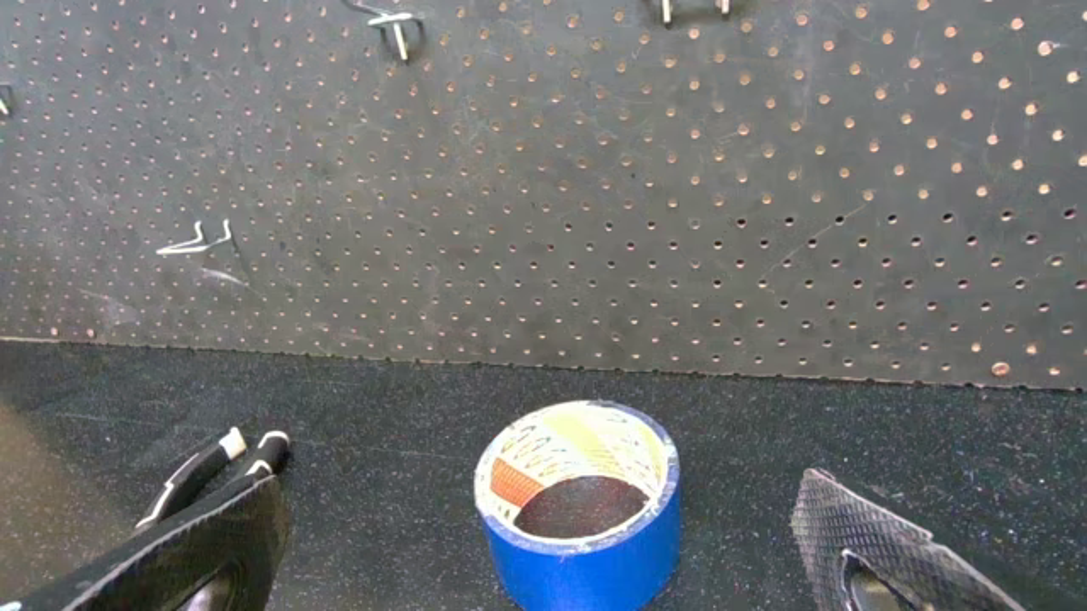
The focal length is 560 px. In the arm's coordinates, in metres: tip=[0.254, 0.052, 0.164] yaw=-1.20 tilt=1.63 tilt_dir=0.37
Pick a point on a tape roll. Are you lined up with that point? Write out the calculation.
Tape roll: at (586, 448)
Where the gripper would land if lowered vertically: below the image
Offset right in the image: about -0.005 m
Offset up in the image: about 0.141 m
Image right, in the arm's axes = (cos(yaw), sin(yaw)) = (cos(-1.20), sin(-1.20)) = (0.362, -0.932)
Image up, in the arm's axes = (-sin(yaw), cos(yaw)) = (0.932, 0.362)
Move = offset right * image right + offset up * image up = -0.005 * (0.362, -0.932) + 0.141 * (0.932, 0.362) = (0.130, 0.056) m
Goal = tip + move = (0.254, 0.052) + (0.130, 0.056) = (0.384, 0.108) m
Distance to move = sqrt(0.130^2 + 0.056^2) = 0.142 m
Lined up (within 0.02 m)? 0.142 >= 0.02, so no
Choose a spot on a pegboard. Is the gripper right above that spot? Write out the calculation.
Pegboard: at (760, 192)
Where the gripper would land if lowered vertically: below the image
Offset right in the image: about 0.099 m
Offset up in the image: about 0.235 m
Image right, in the arm's axes = (cos(yaw), sin(yaw)) = (cos(-1.20), sin(-1.20)) = (0.362, -0.932)
Image up, in the arm's axes = (-sin(yaw), cos(yaw)) = (0.932, 0.362)
Move = offset right * image right + offset up * image up = 0.099 * (0.362, -0.932) + 0.235 * (0.932, 0.362) = (0.255, -0.007) m
Goal = tip + move = (0.254, 0.052) + (0.255, -0.007) = (0.509, 0.045) m
Distance to move = sqrt(0.255^2 + (-0.007)^2) = 0.255 m
Lined up (within 0.02 m)? 0.255 >= 0.02, so no
